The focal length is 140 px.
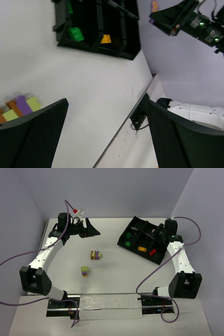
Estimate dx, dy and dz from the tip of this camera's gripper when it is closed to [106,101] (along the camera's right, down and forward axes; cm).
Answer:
(-1.2, 4.6, 38.1)

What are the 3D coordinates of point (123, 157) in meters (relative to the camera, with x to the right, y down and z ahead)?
(0.049, 0.303, 0.566)

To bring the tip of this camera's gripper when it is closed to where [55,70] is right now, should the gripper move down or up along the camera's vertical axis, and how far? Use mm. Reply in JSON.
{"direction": "up", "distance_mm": 58}

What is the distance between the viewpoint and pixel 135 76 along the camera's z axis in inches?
27.55

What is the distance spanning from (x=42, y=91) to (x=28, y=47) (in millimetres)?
116

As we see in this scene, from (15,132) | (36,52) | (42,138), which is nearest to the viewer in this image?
(15,132)

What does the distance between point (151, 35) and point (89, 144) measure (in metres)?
0.621

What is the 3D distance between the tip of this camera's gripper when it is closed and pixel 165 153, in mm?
77

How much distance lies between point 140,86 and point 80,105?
15.19 inches

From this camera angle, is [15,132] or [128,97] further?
[128,97]

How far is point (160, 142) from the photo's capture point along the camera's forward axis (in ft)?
0.335

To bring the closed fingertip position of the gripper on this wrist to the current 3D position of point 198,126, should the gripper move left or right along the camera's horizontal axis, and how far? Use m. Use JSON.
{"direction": "right", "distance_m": 0.057}

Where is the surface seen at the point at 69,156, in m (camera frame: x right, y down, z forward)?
(-0.123, 0.210, 0.395)

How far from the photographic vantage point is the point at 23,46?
0.335 m

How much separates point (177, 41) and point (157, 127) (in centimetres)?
70.0

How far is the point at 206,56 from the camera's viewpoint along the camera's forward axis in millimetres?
662

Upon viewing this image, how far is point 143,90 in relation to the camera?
74.4cm

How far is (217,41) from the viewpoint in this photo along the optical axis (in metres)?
0.356

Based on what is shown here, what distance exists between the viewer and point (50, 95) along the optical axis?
1.226ft

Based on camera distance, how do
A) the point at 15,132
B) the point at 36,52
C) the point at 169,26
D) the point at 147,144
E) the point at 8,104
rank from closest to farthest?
1. the point at 15,132
2. the point at 8,104
3. the point at 36,52
4. the point at 169,26
5. the point at 147,144

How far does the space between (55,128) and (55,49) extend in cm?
33.3

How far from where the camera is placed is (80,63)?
45.6 cm

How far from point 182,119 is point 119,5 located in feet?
1.722

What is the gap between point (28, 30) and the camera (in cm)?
34.8

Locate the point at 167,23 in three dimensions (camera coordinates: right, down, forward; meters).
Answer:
(0.158, -0.173, 0.384)

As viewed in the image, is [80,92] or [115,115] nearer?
[80,92]

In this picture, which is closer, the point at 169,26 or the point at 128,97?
the point at 169,26
